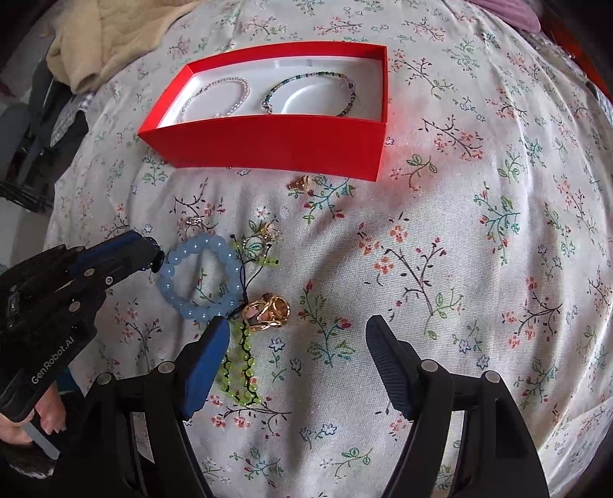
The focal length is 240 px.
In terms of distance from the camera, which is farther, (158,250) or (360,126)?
(158,250)

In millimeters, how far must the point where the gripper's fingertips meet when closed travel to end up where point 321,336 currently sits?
15

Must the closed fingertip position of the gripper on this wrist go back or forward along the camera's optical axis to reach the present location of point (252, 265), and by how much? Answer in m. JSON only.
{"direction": "forward", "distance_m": 0.025}

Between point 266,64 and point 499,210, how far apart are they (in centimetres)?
21.1

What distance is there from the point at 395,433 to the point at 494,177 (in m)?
0.189

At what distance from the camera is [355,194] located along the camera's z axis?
14.7 cm

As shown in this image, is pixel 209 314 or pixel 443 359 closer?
pixel 443 359

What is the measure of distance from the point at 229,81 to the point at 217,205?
11.3 cm

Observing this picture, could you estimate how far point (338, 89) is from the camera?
0.131 meters

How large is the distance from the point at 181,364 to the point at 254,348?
0.243 ft

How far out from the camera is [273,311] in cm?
14.4

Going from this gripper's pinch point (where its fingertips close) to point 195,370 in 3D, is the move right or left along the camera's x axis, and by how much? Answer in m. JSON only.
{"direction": "left", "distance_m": 0.039}

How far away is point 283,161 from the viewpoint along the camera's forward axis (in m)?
0.151

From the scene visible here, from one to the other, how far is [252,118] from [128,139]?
23.0cm

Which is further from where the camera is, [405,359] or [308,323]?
[308,323]

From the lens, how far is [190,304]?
15.6 cm

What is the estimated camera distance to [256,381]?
13.7cm

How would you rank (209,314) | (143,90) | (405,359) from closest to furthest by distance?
1. (405,359)
2. (209,314)
3. (143,90)

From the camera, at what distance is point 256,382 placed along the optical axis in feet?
0.450

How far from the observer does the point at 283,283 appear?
148 mm

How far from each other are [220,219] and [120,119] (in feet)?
1.020

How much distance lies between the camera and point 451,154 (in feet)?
0.442

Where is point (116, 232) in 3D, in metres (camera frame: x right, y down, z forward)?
(-0.189, -0.027, 0.188)

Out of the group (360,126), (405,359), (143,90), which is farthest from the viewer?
(143,90)

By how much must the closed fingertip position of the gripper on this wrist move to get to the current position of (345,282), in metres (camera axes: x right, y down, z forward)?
(0.025, -0.023, 0.007)

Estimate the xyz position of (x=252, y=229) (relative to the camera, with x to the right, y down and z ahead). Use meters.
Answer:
(-0.032, -0.020, 0.158)

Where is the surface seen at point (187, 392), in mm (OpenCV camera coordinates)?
(-37, 44, 63)
